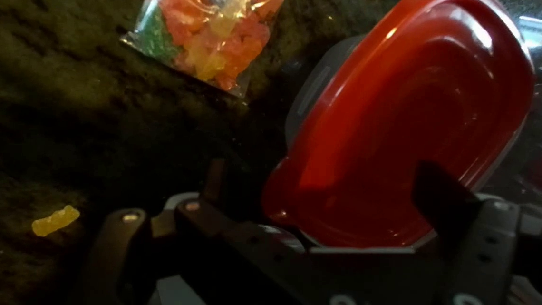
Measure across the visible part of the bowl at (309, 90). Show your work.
Actual span ~ 8.6 cm
Edge pixels: (285, 132), (349, 37)
Span in the image = sqrt((349 - 285)**2 + (132 - 37)**2) = 115 px
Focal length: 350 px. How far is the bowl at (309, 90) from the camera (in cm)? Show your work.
Distance = focal length * actual span / span in the image = 350 * 8.6 / 115 = 26.2 cm
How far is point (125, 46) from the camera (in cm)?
20.8
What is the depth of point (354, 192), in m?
0.20
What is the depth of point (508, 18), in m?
0.18
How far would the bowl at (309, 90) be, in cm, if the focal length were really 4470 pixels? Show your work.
Distance = focal length * actual span / span in the image = 4470 * 8.6 / 115 = 334.3 cm
